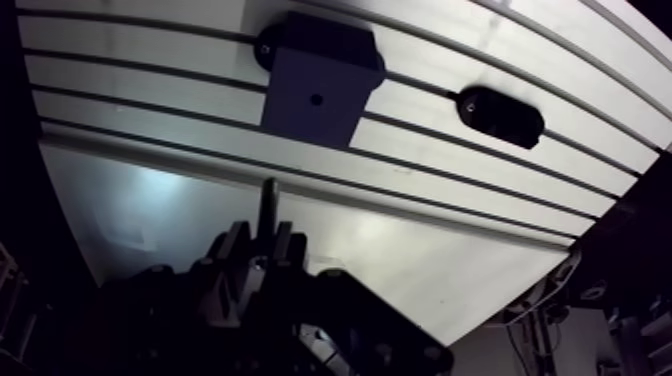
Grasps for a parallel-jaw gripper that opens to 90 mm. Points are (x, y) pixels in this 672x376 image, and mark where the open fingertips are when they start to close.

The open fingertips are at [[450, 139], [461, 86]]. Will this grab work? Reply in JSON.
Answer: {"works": false, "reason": "slips"}

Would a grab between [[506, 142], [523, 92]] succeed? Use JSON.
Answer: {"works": true}

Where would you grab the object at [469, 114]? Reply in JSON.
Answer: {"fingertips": [[494, 141], [514, 86]]}

